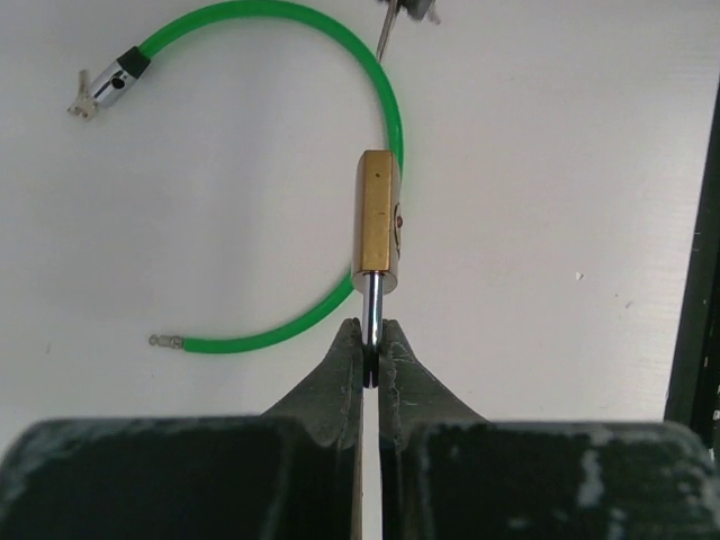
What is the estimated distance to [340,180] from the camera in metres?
0.390

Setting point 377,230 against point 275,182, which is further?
point 275,182

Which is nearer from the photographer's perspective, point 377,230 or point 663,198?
point 377,230

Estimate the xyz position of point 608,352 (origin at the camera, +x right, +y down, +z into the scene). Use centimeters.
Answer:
(17.9, 6.0, 34.0)

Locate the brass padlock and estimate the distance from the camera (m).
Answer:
(376,214), 0.121 m

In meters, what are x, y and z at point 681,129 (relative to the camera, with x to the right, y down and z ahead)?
(0.225, -0.098, 0.328)

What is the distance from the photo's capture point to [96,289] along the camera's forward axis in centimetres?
44.8

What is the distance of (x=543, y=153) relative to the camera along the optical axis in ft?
1.152

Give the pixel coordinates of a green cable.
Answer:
(389, 101)

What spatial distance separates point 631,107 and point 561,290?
140mm

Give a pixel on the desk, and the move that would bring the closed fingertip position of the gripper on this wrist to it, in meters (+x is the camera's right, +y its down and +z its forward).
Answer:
[574, 169], offset (0.152, -0.092, 0.196)

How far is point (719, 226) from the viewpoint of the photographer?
0.325 meters

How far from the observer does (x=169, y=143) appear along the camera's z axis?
16.89 inches

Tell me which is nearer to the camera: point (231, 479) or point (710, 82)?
point (231, 479)

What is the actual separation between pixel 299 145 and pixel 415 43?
0.122 meters

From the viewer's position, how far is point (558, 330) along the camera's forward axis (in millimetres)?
348

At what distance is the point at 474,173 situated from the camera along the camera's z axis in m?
0.364

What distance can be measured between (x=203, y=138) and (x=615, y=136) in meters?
0.329

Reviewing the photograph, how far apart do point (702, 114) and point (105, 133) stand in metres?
0.485

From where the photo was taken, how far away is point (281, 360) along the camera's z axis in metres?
0.402
